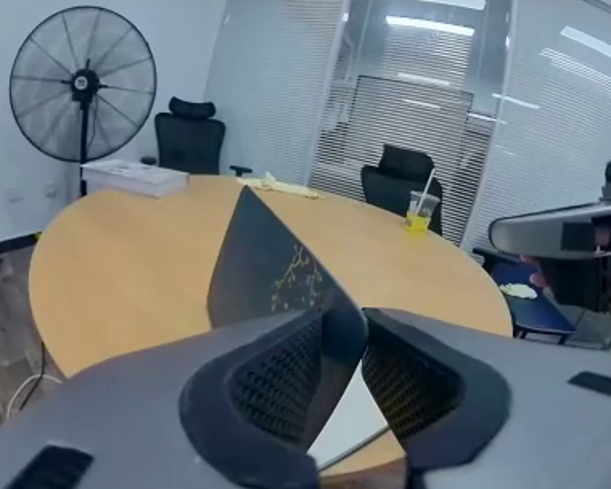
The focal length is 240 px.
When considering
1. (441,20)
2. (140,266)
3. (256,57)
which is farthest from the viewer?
(256,57)

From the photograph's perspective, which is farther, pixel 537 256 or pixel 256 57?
pixel 256 57

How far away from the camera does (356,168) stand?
4.773ft

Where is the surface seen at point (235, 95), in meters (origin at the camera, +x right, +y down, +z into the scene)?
(-0.569, -1.103, 1.604)

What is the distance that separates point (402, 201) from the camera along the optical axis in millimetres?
1124

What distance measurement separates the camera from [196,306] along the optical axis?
0.28m

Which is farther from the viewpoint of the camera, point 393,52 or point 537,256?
point 393,52

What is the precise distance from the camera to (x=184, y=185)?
2.255 feet

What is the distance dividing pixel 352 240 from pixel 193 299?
37.5 cm

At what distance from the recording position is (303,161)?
154.9 cm

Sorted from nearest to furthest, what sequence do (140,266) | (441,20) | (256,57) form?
(140,266), (441,20), (256,57)

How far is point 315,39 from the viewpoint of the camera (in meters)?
1.23

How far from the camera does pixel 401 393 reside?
0.08 m

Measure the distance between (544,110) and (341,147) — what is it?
1286 mm

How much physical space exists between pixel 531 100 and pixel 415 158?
0.81 metres

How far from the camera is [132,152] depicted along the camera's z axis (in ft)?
5.06

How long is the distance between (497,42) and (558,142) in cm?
70.9

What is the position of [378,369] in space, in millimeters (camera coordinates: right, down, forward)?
(29, 54, 98)

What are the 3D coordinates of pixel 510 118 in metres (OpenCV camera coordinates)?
(1.156, -0.665, 0.946)

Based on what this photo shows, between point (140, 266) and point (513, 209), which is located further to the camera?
point (513, 209)

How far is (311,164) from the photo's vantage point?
1.53m

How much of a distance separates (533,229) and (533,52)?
1662 mm

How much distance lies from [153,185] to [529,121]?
1758mm
